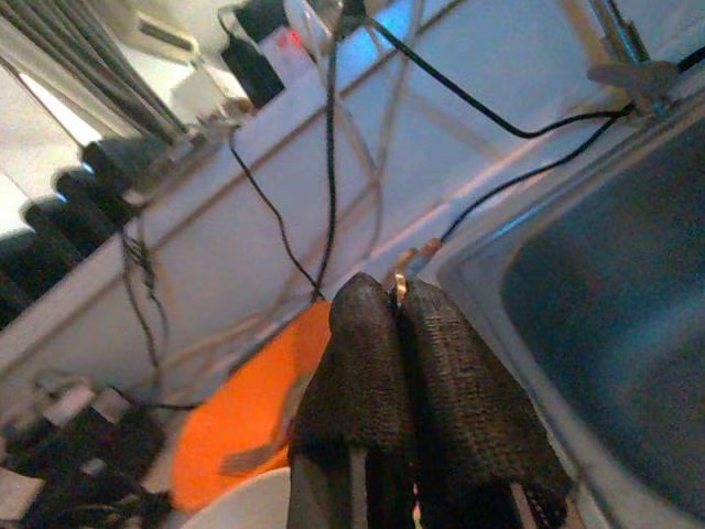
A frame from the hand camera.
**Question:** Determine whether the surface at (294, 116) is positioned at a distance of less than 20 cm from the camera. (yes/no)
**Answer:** No.

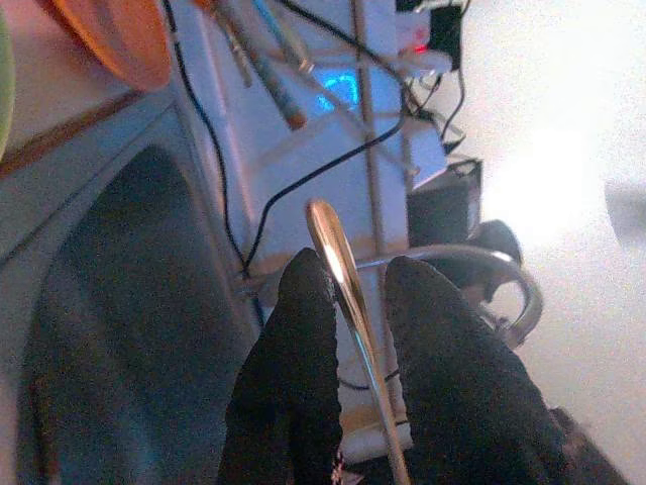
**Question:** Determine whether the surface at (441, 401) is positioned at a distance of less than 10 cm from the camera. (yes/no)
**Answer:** Yes.

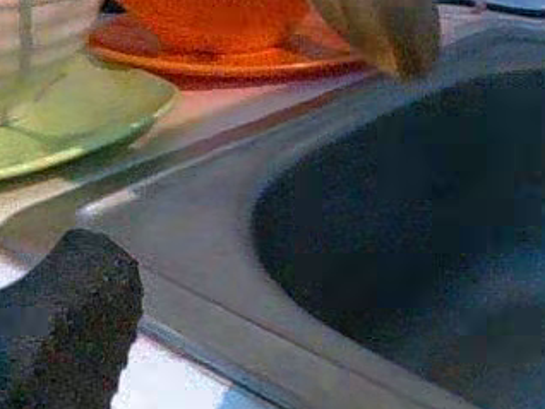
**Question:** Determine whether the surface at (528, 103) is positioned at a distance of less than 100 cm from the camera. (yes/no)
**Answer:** Yes.

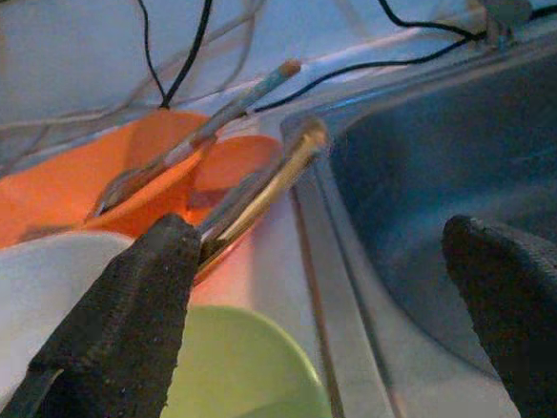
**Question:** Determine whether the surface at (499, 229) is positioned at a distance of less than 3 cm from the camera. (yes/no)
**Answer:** No.

